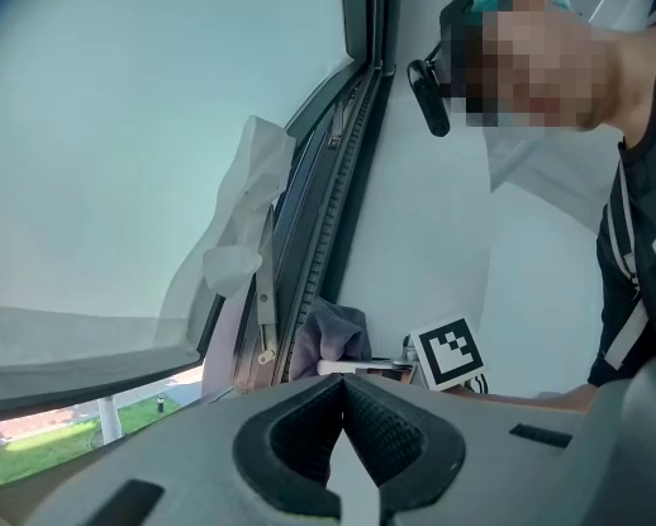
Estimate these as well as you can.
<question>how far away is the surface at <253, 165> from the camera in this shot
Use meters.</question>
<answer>0.266 m</answer>
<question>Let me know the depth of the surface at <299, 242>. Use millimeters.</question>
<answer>300 mm</answer>
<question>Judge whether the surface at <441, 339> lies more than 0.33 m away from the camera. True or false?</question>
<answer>False</answer>
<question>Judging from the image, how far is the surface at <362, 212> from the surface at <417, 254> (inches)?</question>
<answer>4.9 in</answer>
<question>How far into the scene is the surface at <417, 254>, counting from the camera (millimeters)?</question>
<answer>310 mm</answer>
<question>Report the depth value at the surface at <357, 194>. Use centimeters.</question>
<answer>33.9 cm</answer>
